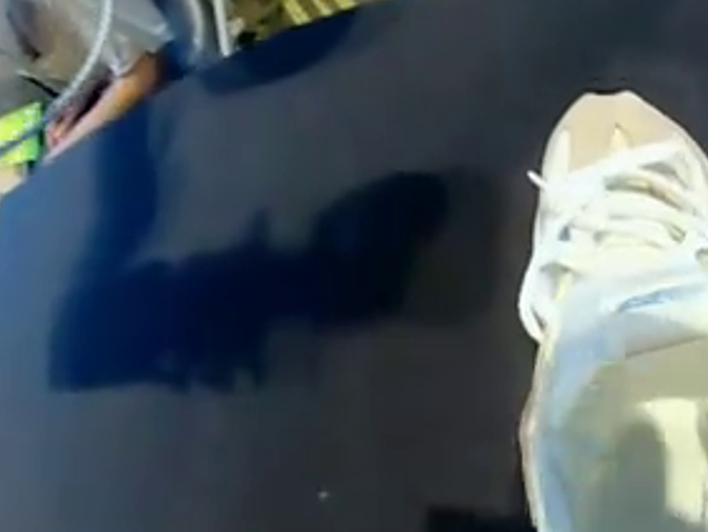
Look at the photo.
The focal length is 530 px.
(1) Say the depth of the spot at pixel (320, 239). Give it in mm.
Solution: I'd estimate 357 millimetres.
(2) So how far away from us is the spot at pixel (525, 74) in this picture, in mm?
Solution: 325 millimetres.
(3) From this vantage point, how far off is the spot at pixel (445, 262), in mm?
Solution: Maybe 305 millimetres.
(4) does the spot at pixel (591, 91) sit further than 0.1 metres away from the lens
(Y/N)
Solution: Y
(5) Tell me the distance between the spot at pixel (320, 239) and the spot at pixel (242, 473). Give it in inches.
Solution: roughly 6.4 inches
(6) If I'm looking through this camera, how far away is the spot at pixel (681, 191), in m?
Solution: 0.181 metres, roughly.
